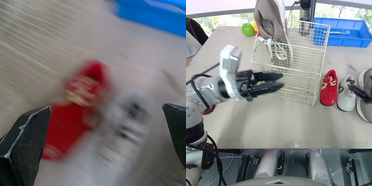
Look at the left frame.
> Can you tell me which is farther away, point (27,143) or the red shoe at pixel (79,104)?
The red shoe at pixel (79,104), by depth.
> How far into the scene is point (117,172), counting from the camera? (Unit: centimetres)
Its depth is about 19.3cm.
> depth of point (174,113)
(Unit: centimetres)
8.8cm, roughly.
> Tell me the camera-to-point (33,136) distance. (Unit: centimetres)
The camera is 7.4cm from point (33,136).
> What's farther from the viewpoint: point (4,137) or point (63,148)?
Point (63,148) lies farther out.
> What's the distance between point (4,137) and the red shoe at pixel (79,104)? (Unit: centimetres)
Around 14.9cm.
